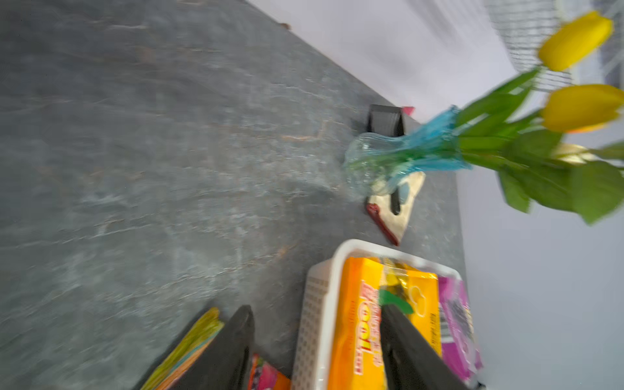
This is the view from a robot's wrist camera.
**how about pixel (313, 375), is it farther than 380 millimetres from the camera
A) Yes
B) No**
B)

**Estimate, in the real 3D scene, the distance from pixel (139, 360) to pixel (306, 349).
A) 175 millimetres
B) 304 millimetres
C) 529 millimetres**
A)

**whats closer to the camera pixel (306, 349) or pixel (139, 360)
A) pixel (306, 349)
B) pixel (139, 360)**
B)

